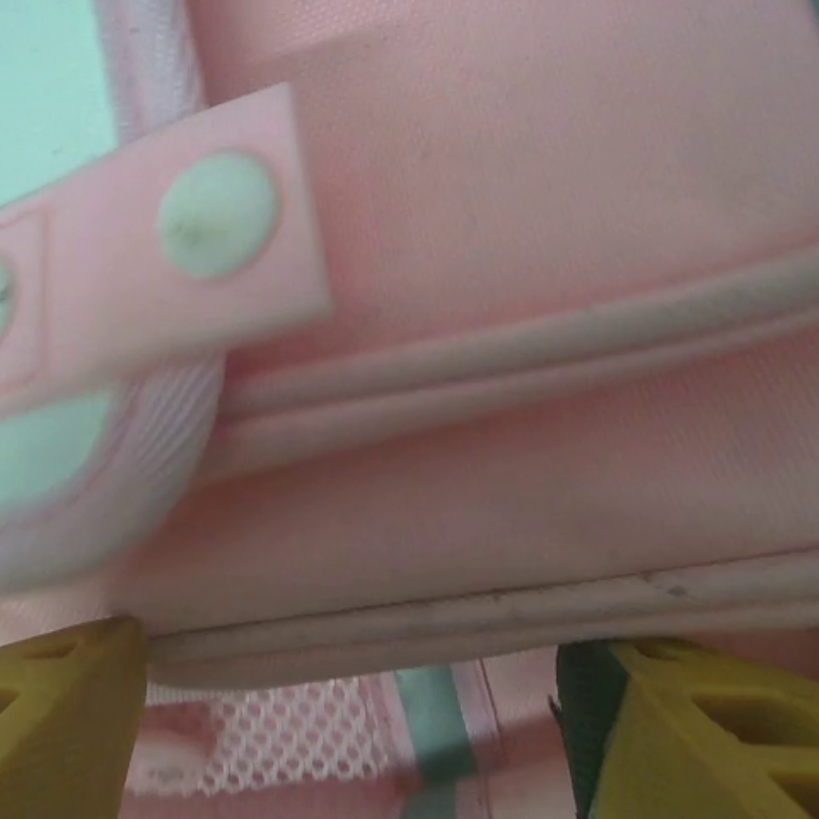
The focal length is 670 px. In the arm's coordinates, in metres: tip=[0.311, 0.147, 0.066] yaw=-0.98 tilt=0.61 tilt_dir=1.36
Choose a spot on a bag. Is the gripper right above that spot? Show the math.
Bag: pixel (524, 514)
Spot straight below the gripper: (354, 647)
Error right in the image ≈ 0.025 m
Error up in the image ≈ 0.023 m
Image right, in the arm's axes = (cos(yaw), sin(yaw)) = (cos(-0.98), sin(-0.98)) = (0.557, -0.830)
Image up, in the arm's axes = (-sin(yaw), cos(yaw)) = (0.830, 0.557)
Move = error right × image right + error up × image up = 0.025 × (0.557, -0.830) + 0.023 × (0.830, 0.557) = (0.033, -0.008) m
Goal = tip + move = (0.311, 0.147) + (0.033, -0.008) = (0.344, 0.139) m
Distance to move = √(0.033² + (-0.008)²) = 0.034 m
Lined up (within 0.02 m)? 0.034 ≥ 0.02, so no
